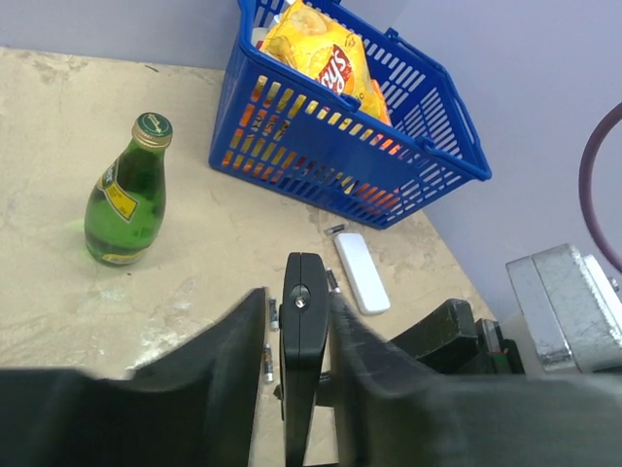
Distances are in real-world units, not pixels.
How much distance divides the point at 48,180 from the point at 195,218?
162 millimetres

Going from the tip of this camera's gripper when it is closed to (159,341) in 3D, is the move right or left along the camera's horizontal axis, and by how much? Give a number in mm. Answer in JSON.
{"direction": "left", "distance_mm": 152}

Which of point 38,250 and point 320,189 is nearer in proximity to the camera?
point 38,250

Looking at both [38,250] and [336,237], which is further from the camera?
[336,237]

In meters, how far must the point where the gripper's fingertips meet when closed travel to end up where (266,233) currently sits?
0.395

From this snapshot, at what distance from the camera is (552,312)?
0.118 m

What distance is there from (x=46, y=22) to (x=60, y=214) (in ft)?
0.870

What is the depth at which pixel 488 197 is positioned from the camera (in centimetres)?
74.1

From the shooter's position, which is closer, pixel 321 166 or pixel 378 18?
pixel 321 166

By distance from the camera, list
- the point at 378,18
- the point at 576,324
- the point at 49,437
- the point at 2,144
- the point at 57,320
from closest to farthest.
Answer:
1. the point at 49,437
2. the point at 576,324
3. the point at 57,320
4. the point at 2,144
5. the point at 378,18

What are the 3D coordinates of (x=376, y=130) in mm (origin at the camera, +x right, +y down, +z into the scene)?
(73, -129, 463)

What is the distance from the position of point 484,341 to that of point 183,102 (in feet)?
1.849

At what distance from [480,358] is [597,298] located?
0.064 meters

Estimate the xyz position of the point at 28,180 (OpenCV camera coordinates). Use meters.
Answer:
(-0.306, -0.060, 0.397)

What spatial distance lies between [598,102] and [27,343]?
31.76 inches

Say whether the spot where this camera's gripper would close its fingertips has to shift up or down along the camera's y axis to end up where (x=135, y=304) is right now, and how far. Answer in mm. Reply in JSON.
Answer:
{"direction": "down", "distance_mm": 45}

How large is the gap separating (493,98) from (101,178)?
673 millimetres

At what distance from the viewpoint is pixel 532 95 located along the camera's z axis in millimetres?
657

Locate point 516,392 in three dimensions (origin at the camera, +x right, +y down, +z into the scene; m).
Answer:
(0.017, 0.013, 0.032)

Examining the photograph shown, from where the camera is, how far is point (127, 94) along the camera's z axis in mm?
532

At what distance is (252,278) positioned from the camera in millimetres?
485

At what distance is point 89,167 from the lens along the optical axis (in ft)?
1.451

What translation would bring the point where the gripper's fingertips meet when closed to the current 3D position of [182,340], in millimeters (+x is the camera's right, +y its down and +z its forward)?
(-134, 84, 250)

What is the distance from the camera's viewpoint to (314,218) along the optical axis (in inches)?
23.85

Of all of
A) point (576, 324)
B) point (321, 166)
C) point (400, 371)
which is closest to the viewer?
point (400, 371)

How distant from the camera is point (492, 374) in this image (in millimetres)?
154

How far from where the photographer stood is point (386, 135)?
18.42 inches
